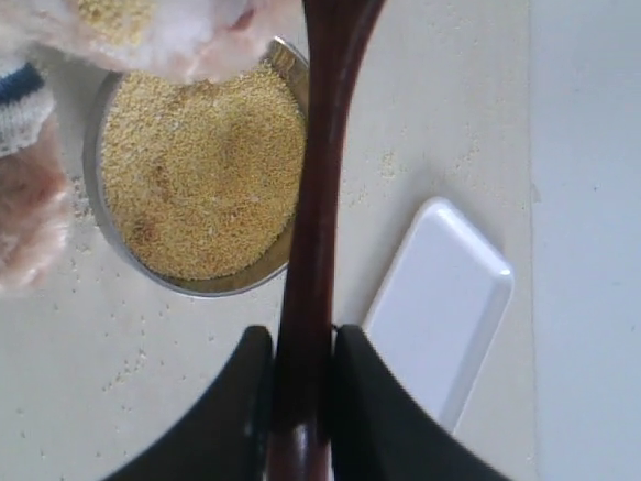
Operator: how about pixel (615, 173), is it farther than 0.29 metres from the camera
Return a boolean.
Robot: true
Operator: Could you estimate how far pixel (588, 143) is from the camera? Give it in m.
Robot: approximately 0.526 metres
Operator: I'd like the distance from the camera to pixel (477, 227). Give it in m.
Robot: approximately 0.537 metres
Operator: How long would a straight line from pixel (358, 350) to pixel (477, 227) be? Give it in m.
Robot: approximately 0.459 metres
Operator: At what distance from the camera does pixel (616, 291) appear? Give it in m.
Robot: approximately 0.560 metres
